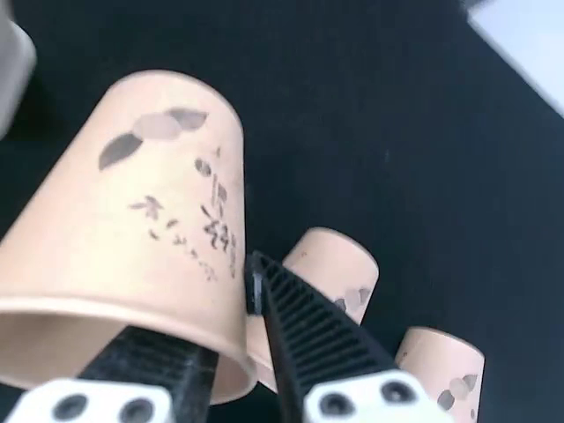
depth offset point (515, 170) relative to point (277, 213): 0.094 meters
depth to point (482, 144): 0.354 meters
point (368, 252) camera distance: 0.298 meters
viewer distance to point (66, 39): 0.232 meters
nearer to lens (point (361, 237) / point (469, 110)): point (361, 237)
